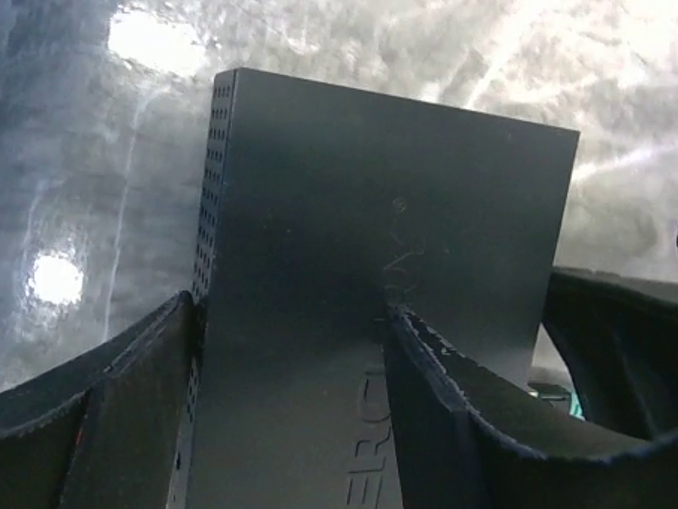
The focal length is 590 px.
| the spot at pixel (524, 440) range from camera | 7 cm |
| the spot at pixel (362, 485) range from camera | 16 cm |
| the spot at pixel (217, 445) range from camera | 14 cm |
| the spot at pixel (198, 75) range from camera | 16 cm |
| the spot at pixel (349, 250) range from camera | 15 cm |
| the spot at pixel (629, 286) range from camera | 14 cm |
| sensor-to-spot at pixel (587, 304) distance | 16 cm |
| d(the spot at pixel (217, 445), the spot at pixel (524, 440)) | 9 cm |
